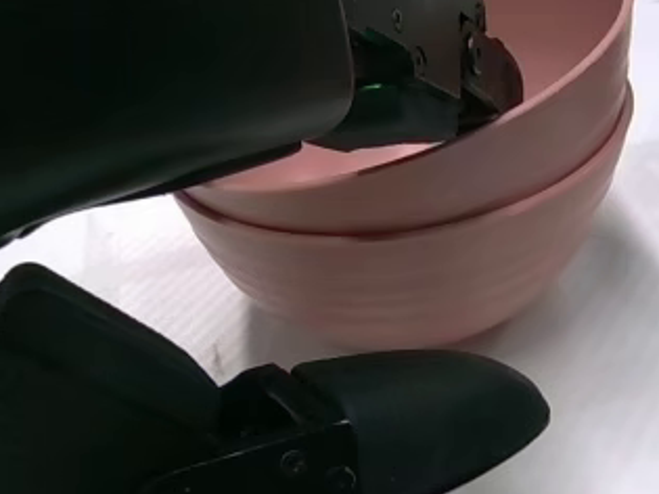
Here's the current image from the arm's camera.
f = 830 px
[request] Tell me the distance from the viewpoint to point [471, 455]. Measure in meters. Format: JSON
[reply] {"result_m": 0.115}
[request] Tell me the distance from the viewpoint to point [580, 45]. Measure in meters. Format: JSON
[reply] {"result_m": 0.232}
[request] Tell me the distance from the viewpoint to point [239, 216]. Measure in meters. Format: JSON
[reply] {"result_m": 0.185}
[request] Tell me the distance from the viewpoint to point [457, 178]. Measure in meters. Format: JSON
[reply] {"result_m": 0.168}
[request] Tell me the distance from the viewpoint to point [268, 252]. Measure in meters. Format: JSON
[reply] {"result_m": 0.186}
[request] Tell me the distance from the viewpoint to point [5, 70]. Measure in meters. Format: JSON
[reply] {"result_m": 0.065}
